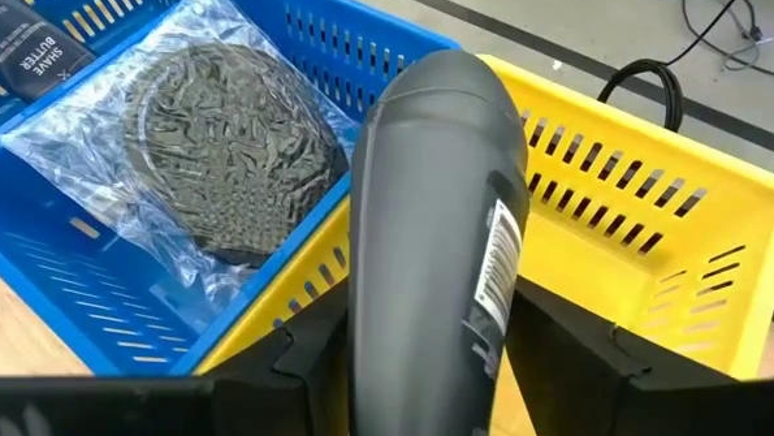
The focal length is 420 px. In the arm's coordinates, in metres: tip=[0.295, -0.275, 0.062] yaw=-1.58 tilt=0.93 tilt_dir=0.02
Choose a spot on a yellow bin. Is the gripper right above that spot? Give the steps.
Yellow bin: at (648, 229)
Where the gripper would land: (429, 291)
Error right in the picture ≈ 0.084 m
Error up in the picture ≈ 0.038 m
Picture right, in the arm's axes = (cos(yaw), sin(yaw)) = (cos(-1.58), sin(-1.58)) = (-0.009, -1.000)
Picture up, in the arm's axes = (-sin(yaw), cos(yaw)) = (1.000, -0.009)
Move = error right × picture right + error up × picture up = 0.084 × (-0.009, -1.000) + 0.038 × (1.000, -0.009) = (0.037, -0.084) m
New position = tip + move = (0.295, -0.275) + (0.037, -0.084) = (0.332, -0.359) m
Length of the move = √(0.037² + (-0.084)²) = 0.092 m
Lined up (within 0.02 m)? 0.092 ≥ 0.02, so no
